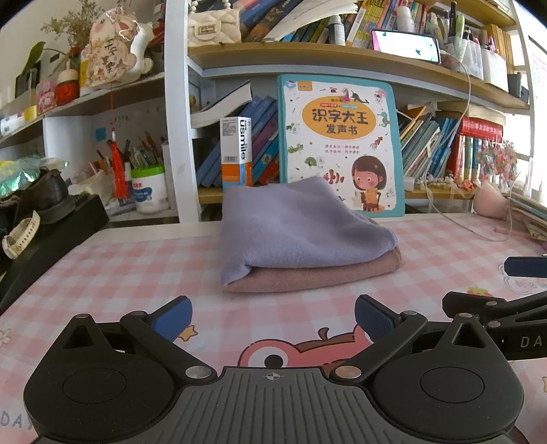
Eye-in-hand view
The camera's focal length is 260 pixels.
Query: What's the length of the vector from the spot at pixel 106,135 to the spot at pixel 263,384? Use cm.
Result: 86.7 cm.
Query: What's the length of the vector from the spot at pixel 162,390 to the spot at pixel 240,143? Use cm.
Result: 43.4 cm.
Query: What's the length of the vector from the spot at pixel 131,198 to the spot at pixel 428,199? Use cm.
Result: 65.5 cm.
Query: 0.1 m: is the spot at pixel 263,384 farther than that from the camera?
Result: No.
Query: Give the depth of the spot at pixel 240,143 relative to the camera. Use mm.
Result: 433 mm.
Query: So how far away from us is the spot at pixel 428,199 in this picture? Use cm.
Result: 46.9 cm.
